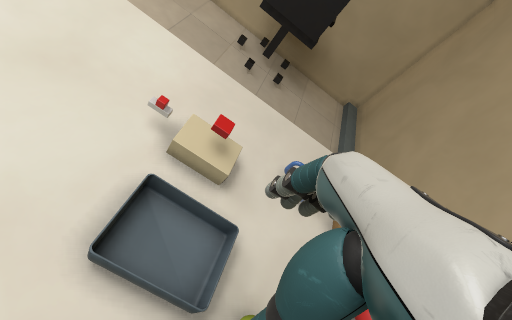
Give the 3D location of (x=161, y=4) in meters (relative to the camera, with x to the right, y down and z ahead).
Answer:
(-0.737, -1.213, 2.077)

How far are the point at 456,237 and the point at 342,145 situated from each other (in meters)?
2.389

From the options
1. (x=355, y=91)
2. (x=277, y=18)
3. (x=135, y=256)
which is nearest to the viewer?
(x=135, y=256)

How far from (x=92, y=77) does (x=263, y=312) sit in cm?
58.8

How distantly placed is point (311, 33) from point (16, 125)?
1.831 meters

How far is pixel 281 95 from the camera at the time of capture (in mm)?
2330

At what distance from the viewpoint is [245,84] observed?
2.138m

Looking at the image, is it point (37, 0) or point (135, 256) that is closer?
point (135, 256)

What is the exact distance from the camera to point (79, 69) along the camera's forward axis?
0.536 metres

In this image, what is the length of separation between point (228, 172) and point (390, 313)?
1.578 ft

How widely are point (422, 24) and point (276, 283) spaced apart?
96.93 inches

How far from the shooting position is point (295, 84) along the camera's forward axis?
8.359 feet

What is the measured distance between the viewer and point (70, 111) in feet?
1.591

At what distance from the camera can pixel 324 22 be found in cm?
179.3

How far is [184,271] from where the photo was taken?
45.0 centimetres

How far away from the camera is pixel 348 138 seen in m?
2.410

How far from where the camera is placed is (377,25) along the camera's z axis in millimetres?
2238

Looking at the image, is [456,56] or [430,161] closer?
[430,161]

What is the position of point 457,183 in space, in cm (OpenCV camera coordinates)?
(100.9, 11.8, 133.3)

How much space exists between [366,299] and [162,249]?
429mm

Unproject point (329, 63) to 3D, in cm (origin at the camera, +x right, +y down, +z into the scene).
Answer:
(71.1, -93.3, 257.4)

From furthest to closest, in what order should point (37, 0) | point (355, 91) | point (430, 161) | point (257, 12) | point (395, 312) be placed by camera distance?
point (355, 91) > point (257, 12) > point (430, 161) > point (37, 0) > point (395, 312)

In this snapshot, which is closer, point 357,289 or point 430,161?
point 357,289
